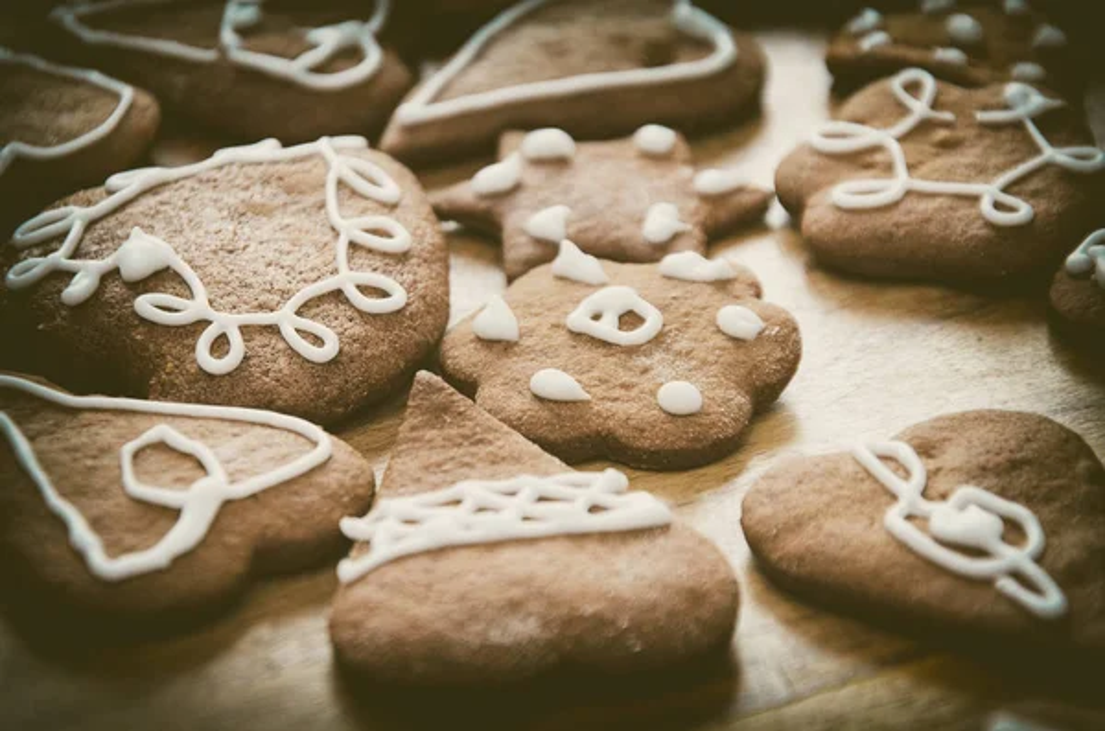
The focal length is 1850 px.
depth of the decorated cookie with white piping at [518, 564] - 0.273 m.
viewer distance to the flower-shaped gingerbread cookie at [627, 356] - 0.309 m.
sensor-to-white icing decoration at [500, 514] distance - 0.280 m.
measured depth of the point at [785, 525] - 0.282 m.
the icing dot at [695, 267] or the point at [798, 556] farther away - The icing dot at [695, 267].
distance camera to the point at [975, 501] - 0.280 m.
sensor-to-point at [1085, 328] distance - 0.316 m.
